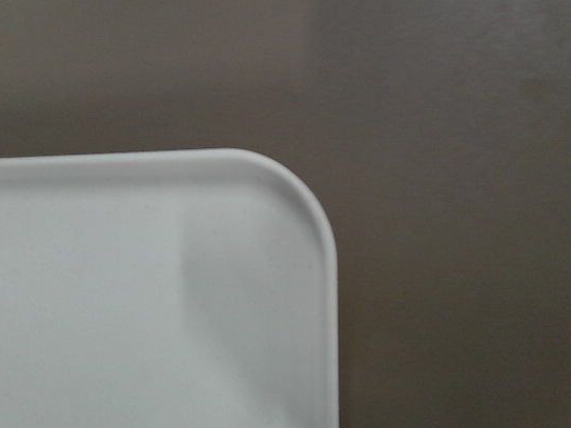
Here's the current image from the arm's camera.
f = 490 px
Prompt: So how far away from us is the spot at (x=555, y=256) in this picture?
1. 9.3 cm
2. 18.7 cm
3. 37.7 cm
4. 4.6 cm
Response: 2

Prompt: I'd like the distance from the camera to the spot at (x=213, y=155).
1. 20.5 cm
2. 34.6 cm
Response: 1

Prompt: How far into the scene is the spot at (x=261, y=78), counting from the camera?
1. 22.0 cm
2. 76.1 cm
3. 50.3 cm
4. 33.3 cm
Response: 1

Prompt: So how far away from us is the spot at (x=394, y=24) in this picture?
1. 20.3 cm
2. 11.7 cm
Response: 1

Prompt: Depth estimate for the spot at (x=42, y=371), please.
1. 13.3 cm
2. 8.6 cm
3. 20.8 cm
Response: 3

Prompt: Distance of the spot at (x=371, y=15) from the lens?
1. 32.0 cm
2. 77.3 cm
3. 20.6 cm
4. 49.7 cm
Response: 3

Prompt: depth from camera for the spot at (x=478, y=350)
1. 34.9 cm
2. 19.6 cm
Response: 2

